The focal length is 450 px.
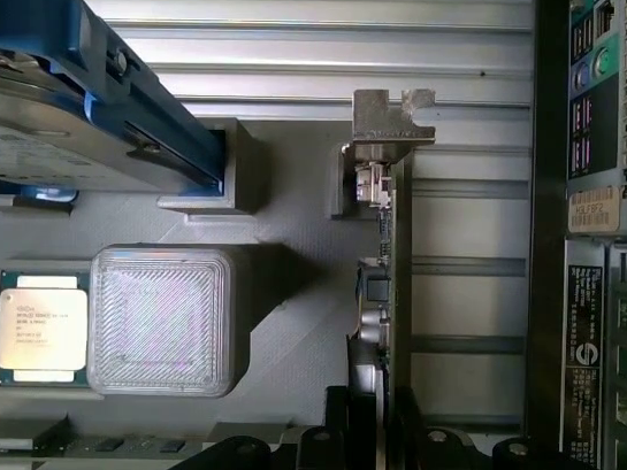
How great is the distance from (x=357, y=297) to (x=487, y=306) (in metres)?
0.076

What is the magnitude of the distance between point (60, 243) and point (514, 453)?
0.221 meters

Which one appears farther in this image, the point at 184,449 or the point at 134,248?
the point at 184,449

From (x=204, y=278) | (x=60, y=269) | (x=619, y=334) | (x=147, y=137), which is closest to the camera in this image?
(x=204, y=278)

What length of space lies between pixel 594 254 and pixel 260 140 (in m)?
0.168

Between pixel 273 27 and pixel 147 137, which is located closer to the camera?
pixel 147 137

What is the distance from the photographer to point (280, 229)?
0.227 m

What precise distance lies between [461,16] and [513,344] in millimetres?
171

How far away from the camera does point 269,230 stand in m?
0.227

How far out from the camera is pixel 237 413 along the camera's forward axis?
8.84 inches

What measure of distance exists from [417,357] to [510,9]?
187 mm

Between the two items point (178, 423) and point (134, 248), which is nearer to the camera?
point (134, 248)

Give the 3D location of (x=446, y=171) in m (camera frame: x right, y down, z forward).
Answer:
(0.068, -0.032, 0.228)

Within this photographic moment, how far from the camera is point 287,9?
0.235 meters

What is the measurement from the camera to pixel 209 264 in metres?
0.085

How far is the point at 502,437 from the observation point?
0.223 m

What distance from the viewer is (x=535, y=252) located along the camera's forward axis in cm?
20.6

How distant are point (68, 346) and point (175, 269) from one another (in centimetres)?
16.3

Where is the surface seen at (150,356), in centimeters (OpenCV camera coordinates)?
(-3.0, 2.2, 8.5)

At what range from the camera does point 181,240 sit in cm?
22.9

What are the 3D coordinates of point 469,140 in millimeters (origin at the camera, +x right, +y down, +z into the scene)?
(80, -48, 228)

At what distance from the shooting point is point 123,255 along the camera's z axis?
8.6 cm

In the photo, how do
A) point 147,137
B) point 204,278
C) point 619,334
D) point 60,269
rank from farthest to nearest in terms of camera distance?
point 60,269
point 619,334
point 147,137
point 204,278
